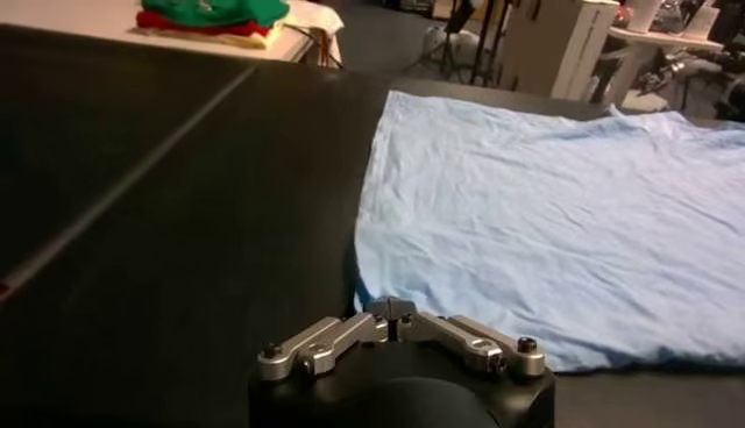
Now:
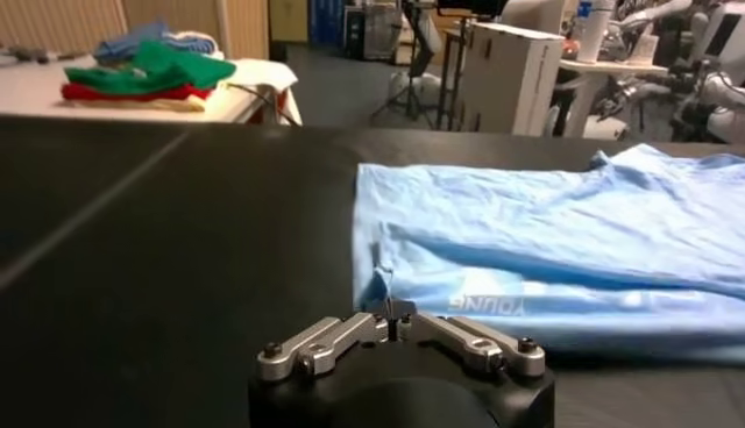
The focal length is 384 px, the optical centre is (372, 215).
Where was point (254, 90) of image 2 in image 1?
[307, 32]
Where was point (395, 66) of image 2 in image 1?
[431, 20]
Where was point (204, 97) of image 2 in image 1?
[265, 34]
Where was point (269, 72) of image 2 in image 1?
[319, 16]
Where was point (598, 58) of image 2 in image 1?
[651, 28]
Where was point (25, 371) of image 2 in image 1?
[171, 238]
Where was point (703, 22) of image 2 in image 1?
out of view
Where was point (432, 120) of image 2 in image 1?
[465, 80]
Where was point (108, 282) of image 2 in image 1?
[215, 184]
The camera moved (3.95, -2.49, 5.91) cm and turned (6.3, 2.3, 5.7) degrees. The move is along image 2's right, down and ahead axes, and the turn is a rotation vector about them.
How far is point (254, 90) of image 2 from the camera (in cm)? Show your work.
Same point in image 1: (307, 32)
Lens distortion: small
With the camera's turn undone = (307, 32) rotated by (-6.3, -2.3, -5.7) degrees = (279, 88)
Shift in x = 279 − 254 = 25 px
Pixels from centre = 279 − 372 = -93 px
Depth = (focal length × move right − pixels from centre × move ahead) ÷ shift = (384 × 3.95 − (-93) × 5.91) ÷ 25 = (1516.8 − (-549.63)) ÷ 25 = 2066.43 ÷ 25 = 82.7 cm
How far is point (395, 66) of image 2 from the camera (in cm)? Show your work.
Same point in image 1: (431, 20)
Lens distortion: small
With the camera's turn undone = (431, 20) rotated by (-6.3, -2.3, -5.7) degrees = (396, 67)
Shift in x = 396 − 395 = 1 px, too small to triangulate
Estimated depth ≈ 547.7 cm
